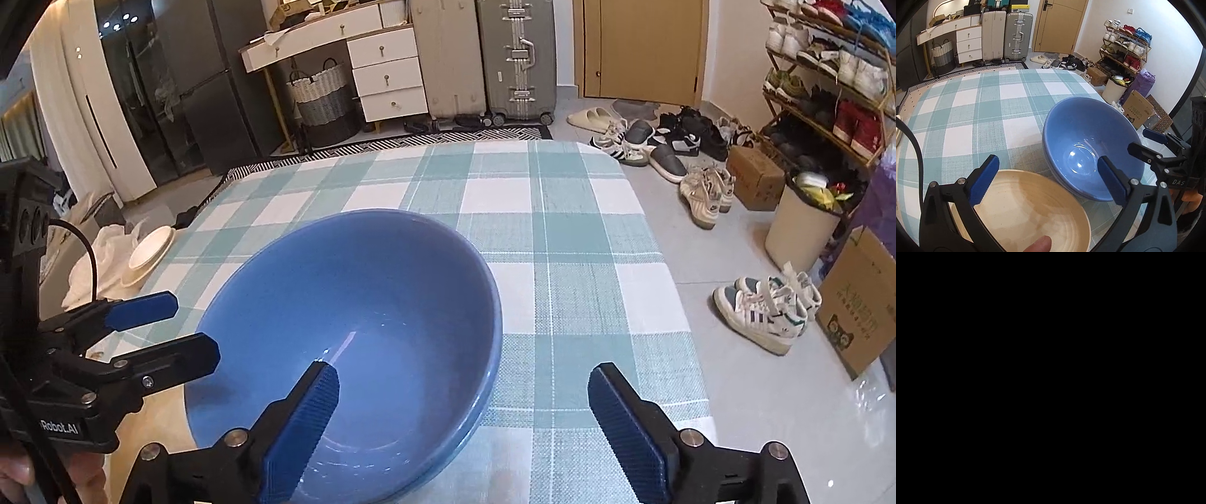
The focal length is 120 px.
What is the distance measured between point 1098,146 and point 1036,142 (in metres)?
0.128

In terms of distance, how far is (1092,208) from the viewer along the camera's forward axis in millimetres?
162

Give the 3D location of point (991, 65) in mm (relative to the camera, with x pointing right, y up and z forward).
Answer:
(-749, 745, 1356)

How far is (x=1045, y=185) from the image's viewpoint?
0.156m

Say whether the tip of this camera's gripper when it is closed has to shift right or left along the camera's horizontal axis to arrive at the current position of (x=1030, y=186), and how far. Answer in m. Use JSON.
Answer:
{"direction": "left", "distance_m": 0.026}

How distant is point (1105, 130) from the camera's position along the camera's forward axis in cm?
21.6

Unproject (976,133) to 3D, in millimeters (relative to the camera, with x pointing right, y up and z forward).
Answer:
(-152, -27, 221)

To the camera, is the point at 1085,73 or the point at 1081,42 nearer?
the point at 1085,73

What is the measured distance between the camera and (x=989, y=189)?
14.3cm

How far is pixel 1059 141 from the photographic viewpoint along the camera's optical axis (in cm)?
19.0

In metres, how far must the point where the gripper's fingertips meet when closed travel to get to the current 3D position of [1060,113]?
0.072

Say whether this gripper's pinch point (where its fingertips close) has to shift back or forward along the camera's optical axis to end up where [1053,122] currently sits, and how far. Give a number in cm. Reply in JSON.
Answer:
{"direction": "forward", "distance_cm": 4.0}

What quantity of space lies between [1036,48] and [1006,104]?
2106mm

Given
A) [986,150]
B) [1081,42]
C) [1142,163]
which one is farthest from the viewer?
[1081,42]

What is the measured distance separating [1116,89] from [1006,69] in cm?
130.5

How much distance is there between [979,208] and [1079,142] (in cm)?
21.2

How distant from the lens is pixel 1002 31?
1107 mm

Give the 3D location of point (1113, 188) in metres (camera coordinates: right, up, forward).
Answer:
(0.048, -0.050, 0.068)

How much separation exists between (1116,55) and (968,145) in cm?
177.4

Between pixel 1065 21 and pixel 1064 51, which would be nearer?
pixel 1065 21

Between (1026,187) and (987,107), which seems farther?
(987,107)

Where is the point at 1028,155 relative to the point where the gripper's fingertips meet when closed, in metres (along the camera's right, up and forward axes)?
(-0.036, -0.030, 0.087)

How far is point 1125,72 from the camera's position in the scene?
4.391 ft

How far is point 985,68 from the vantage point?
1.282 metres

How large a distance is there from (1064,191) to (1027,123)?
0.560 ft

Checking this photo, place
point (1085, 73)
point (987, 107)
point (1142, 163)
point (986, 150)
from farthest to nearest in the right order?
point (1085, 73) → point (987, 107) → point (986, 150) → point (1142, 163)

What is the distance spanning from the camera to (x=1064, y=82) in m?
0.430
